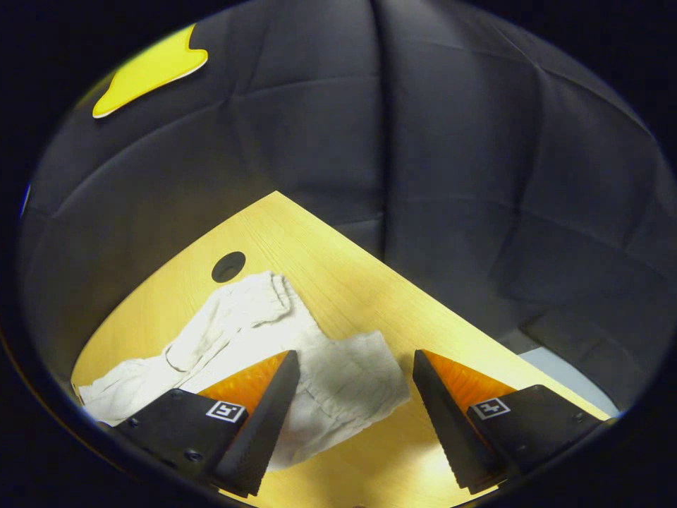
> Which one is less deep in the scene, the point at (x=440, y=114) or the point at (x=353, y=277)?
The point at (x=353, y=277) sits closer.
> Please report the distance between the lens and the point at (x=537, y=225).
That's 35.4 cm.
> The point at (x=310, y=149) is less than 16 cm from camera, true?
no
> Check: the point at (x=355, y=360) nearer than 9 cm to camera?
no
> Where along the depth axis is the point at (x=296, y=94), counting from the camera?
About 27.5 cm from the camera.
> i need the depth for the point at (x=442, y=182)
It's roughly 37.8 cm from the lens.
